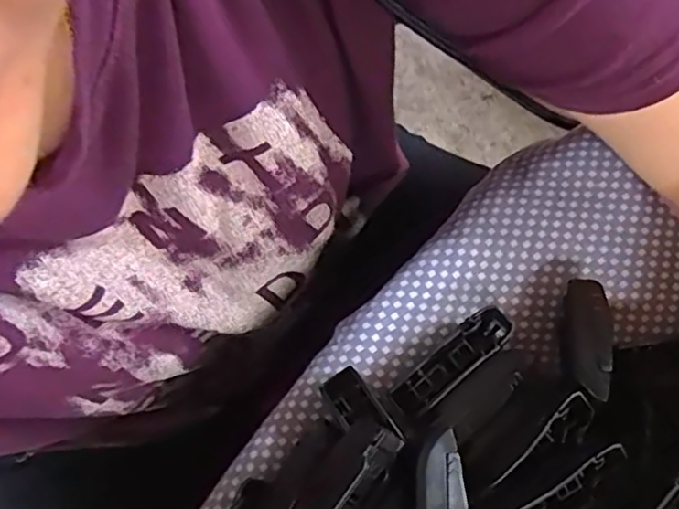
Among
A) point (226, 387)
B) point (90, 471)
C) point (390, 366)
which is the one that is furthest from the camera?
point (90, 471)

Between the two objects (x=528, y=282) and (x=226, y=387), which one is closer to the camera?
(x=528, y=282)

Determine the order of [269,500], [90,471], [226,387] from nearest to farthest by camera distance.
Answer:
[269,500]
[226,387]
[90,471]

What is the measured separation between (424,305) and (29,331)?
0.477ft

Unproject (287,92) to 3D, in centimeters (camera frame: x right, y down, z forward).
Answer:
(-1.5, -5.4, 24.1)

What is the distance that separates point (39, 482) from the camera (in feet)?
1.701

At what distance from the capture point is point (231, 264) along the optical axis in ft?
0.981

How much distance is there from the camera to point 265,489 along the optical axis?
0.239m

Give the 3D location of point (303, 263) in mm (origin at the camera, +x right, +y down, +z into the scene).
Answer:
(-15, 6, 322)

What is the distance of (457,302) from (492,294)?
0.60 inches

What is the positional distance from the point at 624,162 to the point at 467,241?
0.075 meters

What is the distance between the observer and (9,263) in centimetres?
23.7

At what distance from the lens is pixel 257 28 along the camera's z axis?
0.227 meters

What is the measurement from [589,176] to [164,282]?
188 mm

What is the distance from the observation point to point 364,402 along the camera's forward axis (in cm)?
24.0

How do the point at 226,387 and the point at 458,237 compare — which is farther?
the point at 226,387

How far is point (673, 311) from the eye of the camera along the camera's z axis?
0.828ft

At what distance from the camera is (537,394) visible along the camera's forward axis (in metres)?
0.246

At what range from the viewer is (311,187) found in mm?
280

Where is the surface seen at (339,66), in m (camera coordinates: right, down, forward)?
(0.002, -0.067, 0.254)

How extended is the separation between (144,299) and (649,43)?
211 mm

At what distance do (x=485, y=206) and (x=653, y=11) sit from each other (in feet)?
0.346

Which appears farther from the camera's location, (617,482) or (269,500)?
(269,500)
